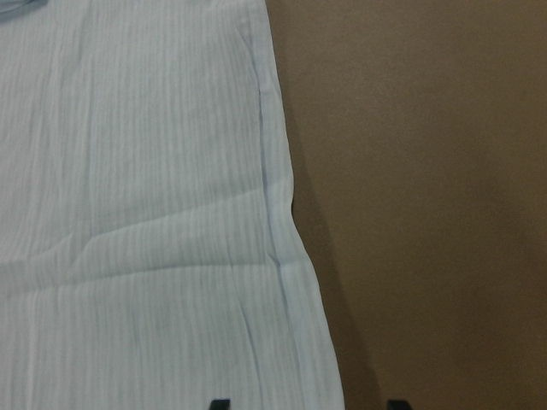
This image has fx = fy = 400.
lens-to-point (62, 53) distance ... 0.295 meters
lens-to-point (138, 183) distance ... 0.242 meters
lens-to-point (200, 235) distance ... 0.220 meters
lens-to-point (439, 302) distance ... 0.186 meters
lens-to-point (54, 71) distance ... 0.290 meters
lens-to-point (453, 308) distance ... 0.183 meters
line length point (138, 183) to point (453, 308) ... 0.186 meters
